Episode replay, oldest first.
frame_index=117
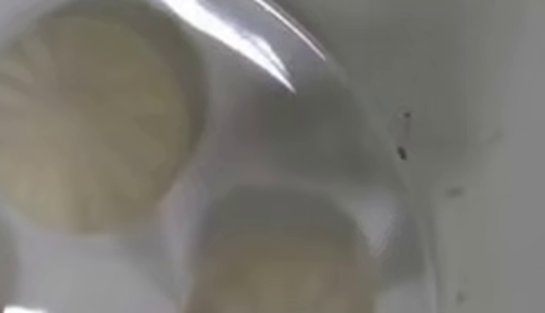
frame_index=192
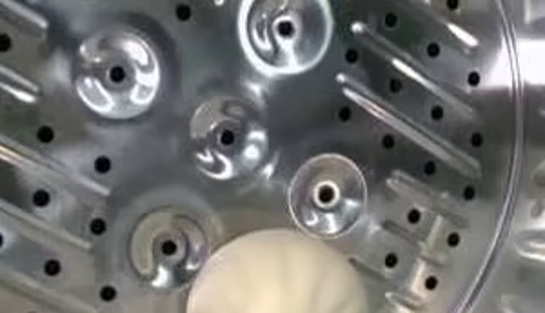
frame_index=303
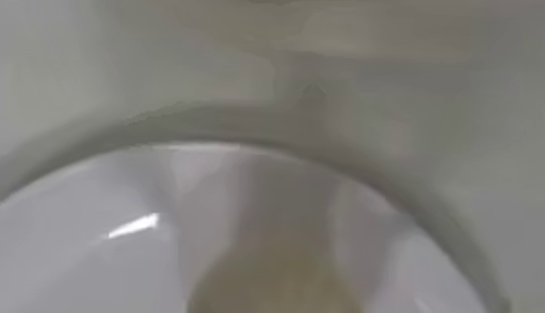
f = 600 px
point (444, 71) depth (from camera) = 34 cm
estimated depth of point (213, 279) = 29 cm
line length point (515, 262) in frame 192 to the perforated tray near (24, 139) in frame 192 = 21 cm
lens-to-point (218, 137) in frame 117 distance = 24 cm
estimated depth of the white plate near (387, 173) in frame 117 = 25 cm
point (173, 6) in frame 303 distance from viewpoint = 32 cm
